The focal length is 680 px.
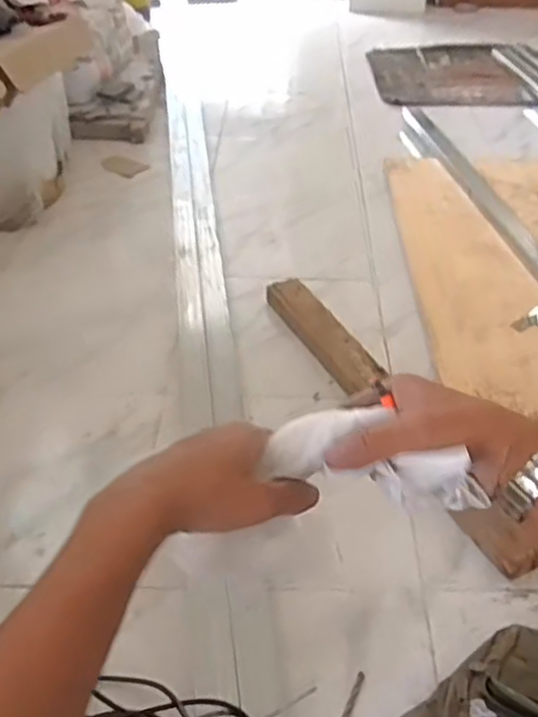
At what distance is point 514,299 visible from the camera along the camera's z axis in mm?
1401

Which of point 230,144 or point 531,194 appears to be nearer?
point 531,194

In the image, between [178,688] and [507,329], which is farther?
[507,329]

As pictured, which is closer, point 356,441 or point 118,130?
point 356,441

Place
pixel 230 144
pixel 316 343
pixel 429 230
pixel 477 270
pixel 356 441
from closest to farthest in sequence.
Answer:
pixel 356 441 → pixel 316 343 → pixel 477 270 → pixel 429 230 → pixel 230 144

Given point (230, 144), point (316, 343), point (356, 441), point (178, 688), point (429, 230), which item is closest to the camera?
point (356, 441)

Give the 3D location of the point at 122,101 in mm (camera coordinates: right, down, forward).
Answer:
(-415, -727, 2160)

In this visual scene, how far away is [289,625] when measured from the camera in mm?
825

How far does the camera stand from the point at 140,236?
5.421 feet

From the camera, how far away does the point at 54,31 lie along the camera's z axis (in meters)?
1.626

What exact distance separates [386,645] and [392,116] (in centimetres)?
182.4

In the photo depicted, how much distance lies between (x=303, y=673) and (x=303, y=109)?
1935 mm

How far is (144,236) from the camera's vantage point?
1.647 meters

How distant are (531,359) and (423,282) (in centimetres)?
31.1

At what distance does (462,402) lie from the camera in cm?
42.1

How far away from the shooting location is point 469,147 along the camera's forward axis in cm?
209.4

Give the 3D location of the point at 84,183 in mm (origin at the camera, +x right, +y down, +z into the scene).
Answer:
(-466, -434, 1876)

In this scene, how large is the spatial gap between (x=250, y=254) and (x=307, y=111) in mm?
895

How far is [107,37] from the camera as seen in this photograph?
223.4 centimetres

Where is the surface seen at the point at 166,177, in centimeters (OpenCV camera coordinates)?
(-26.3, -46.4, 192.0)

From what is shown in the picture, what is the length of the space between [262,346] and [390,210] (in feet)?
2.110

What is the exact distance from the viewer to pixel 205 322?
4.402 ft

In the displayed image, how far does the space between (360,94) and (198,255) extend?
3.892 ft
